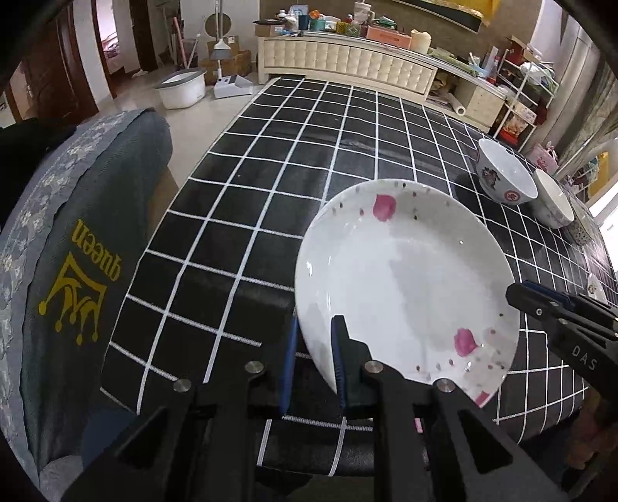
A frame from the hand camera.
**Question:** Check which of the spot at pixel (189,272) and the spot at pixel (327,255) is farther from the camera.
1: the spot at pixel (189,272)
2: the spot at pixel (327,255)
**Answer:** 1

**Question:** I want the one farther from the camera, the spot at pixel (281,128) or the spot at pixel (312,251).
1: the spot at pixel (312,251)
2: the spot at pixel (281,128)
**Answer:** 2

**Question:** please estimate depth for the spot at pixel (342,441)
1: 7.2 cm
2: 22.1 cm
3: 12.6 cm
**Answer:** 3

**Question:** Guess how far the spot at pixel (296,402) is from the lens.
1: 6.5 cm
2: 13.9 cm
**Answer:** 2

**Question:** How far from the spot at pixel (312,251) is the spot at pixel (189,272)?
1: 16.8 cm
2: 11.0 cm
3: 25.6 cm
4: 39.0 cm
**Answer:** 2

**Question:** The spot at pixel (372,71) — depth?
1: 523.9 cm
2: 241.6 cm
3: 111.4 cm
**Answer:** 3

